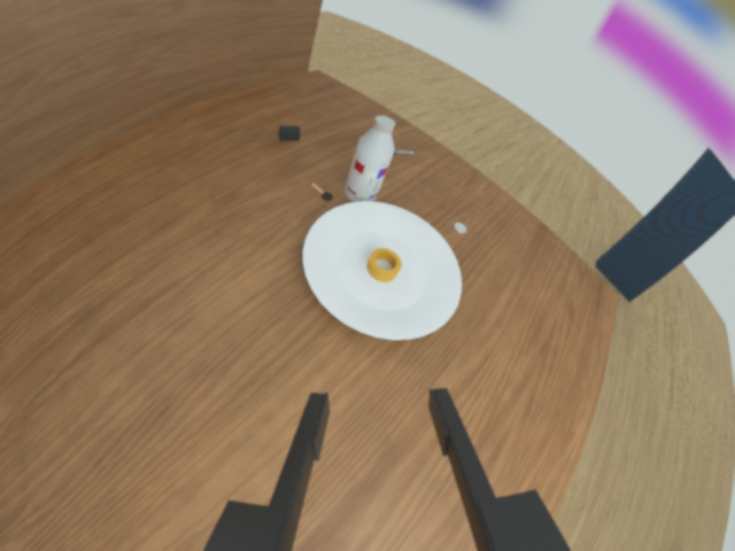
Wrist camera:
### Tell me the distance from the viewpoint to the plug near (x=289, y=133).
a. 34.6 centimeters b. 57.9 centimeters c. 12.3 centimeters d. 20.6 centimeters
b.

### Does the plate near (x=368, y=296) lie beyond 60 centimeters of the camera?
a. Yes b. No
b.

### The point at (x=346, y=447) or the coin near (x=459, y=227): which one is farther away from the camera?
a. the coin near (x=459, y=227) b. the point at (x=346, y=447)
a.

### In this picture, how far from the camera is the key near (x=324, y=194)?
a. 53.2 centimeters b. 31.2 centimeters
a.

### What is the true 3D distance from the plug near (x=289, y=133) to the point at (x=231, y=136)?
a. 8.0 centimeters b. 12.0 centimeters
b.

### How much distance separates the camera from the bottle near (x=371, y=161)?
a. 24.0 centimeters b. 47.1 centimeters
b.

